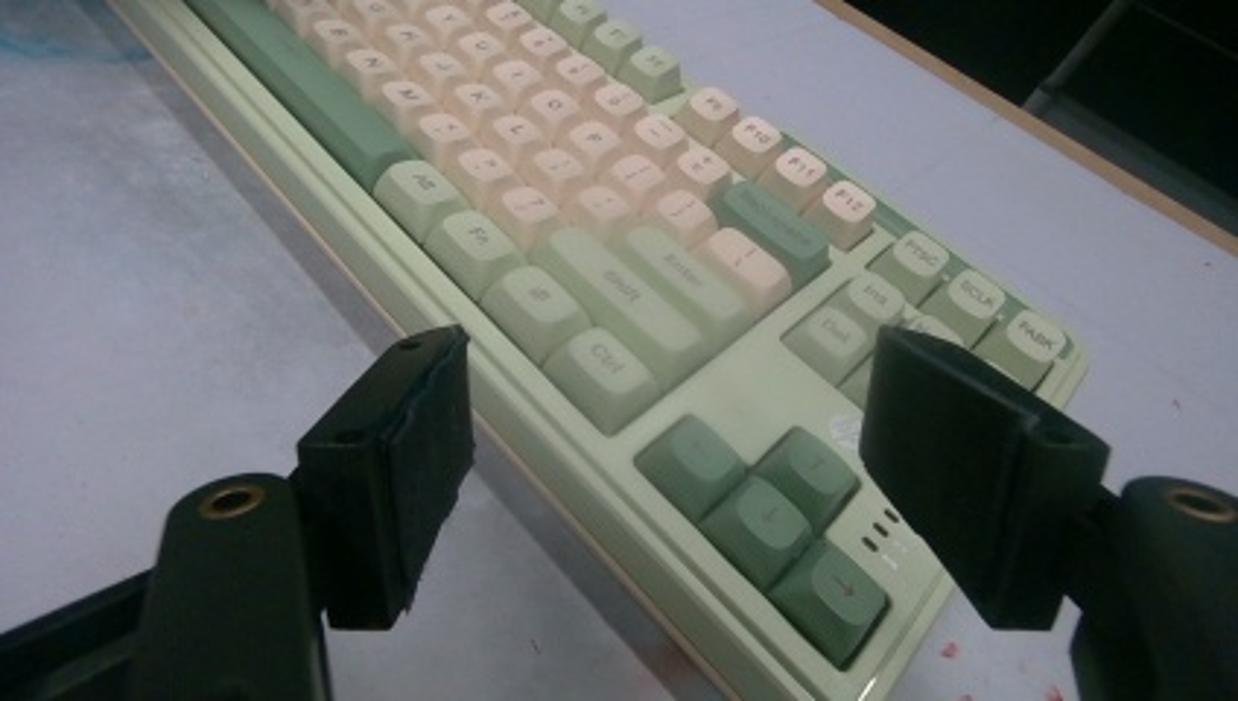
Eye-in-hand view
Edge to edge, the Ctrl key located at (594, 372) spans 2.3cm.
